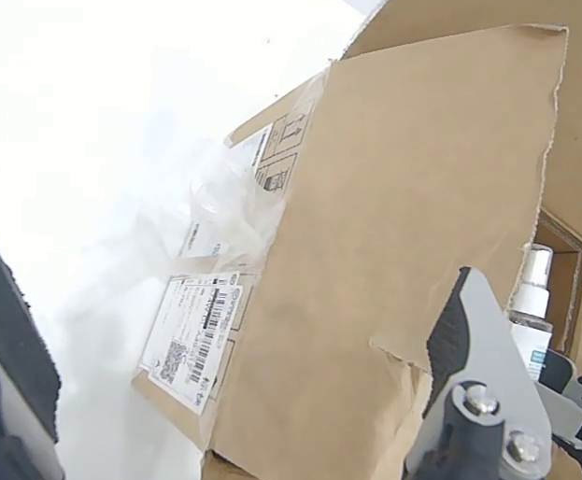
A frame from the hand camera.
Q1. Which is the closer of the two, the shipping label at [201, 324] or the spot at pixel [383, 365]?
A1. When the shipping label at [201, 324] and the spot at pixel [383, 365] are compared by distance to the camera, the closer is the spot at pixel [383, 365].

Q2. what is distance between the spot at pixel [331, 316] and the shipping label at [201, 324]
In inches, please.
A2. Between the spot at pixel [331, 316] and the shipping label at [201, 324], the distance is 4.0 inches.

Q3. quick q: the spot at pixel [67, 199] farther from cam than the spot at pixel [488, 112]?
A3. Yes

